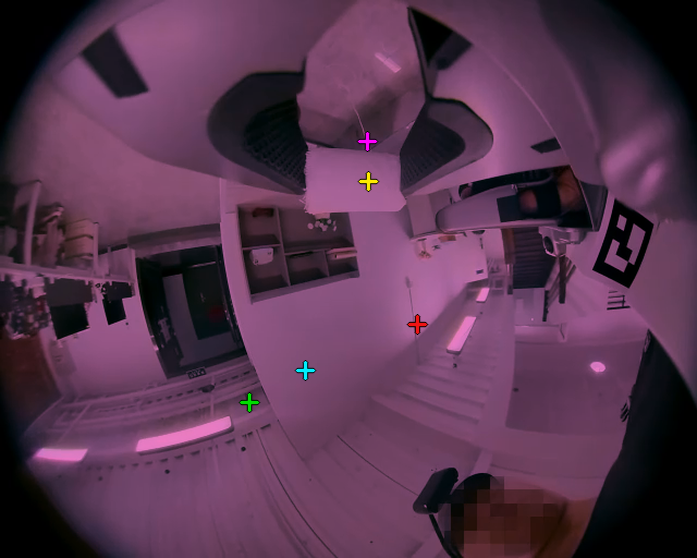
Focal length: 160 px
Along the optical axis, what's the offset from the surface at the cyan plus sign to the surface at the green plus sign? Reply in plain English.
2.1 ft farther.
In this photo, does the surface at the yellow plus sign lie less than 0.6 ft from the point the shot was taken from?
Yes
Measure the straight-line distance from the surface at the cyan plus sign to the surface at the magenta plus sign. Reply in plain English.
roughly 6.1 ft
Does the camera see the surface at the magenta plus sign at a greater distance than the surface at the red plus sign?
No
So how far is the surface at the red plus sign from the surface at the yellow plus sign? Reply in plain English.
roughly 7.7 ft
